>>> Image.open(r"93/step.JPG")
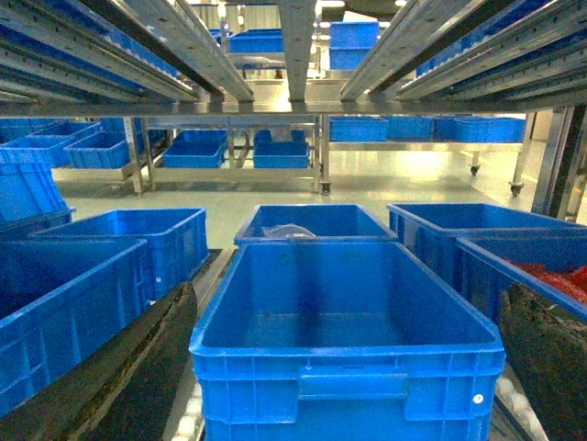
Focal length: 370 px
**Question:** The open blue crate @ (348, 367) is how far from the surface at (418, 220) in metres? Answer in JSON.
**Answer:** {"result_m": 0.653}

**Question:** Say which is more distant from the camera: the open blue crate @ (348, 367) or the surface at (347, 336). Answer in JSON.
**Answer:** {"result": "surface at (347, 336)"}

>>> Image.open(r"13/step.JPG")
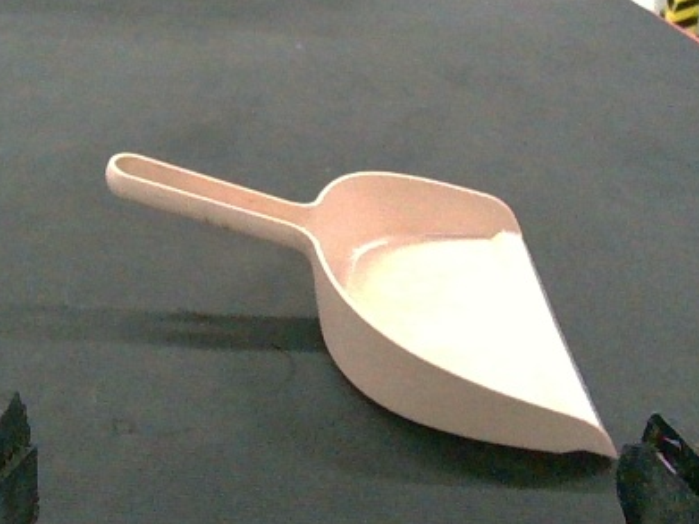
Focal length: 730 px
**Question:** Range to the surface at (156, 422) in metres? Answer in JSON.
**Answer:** {"result_m": 0.371}

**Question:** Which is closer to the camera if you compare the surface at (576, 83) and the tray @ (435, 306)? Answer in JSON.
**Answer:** {"result": "tray @ (435, 306)"}

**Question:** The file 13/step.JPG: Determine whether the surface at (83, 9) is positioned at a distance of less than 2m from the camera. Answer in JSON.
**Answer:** {"result": true}

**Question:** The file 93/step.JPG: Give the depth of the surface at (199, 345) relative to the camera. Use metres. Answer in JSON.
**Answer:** {"result_m": 0.355}

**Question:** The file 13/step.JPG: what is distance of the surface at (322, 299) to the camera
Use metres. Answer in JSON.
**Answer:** {"result_m": 0.400}

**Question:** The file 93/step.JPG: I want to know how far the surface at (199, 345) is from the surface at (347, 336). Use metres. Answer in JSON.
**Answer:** {"result_m": 0.411}

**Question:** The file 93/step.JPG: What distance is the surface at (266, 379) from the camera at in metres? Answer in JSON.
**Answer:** {"result_m": 0.351}

